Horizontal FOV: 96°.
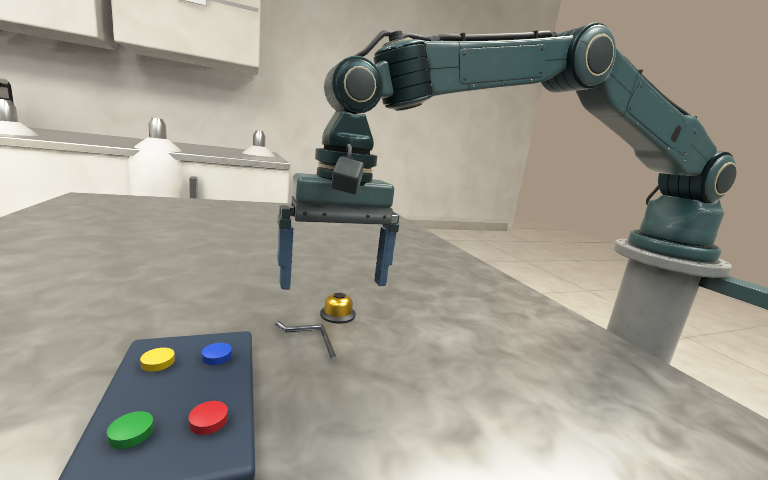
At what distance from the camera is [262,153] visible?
293.2 centimetres

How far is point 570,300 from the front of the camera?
289.4 centimetres

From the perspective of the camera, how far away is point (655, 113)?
515mm

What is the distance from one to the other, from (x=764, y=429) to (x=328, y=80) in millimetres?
636

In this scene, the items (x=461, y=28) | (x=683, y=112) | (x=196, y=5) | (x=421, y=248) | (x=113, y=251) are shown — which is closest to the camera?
(x=683, y=112)

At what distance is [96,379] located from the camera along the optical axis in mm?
360

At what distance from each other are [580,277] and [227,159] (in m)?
3.414

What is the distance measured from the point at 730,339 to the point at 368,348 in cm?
329.8

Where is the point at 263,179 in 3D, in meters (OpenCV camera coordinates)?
(-0.877, -0.440, 2.537)

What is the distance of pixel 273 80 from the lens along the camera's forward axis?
374.8 centimetres

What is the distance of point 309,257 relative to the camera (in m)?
0.803

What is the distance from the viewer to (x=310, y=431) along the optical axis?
0.328 meters

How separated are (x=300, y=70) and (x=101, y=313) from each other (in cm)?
390.0

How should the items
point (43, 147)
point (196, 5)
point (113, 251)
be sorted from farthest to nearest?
point (196, 5)
point (43, 147)
point (113, 251)

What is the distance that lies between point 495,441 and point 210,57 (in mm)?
3624

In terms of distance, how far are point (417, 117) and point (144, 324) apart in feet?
14.342

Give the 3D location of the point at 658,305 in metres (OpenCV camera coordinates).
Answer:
(0.506, 0.121, 0.643)

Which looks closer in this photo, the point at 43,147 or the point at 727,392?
the point at 727,392

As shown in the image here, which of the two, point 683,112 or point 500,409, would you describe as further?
point 683,112

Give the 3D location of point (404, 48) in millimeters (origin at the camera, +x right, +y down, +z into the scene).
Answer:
(21, -196, 357)

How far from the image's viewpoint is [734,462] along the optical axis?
35.3 cm

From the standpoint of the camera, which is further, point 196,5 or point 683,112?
point 196,5

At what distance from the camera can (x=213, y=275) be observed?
0.644 m
